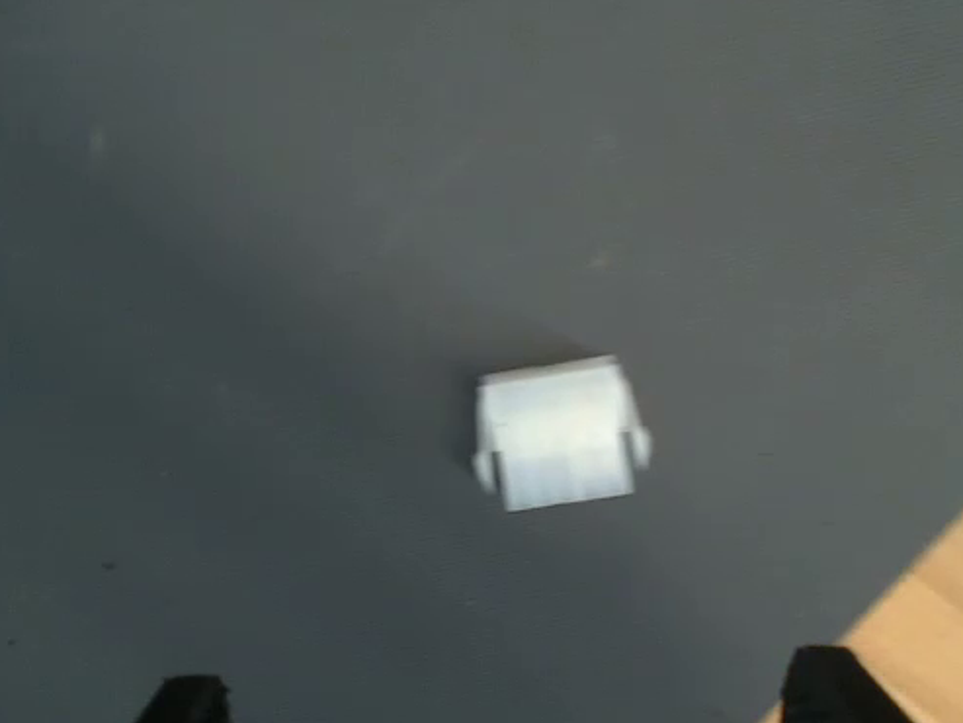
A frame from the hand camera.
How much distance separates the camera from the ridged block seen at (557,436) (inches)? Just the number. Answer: 8.1
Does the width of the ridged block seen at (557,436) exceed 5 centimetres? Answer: No
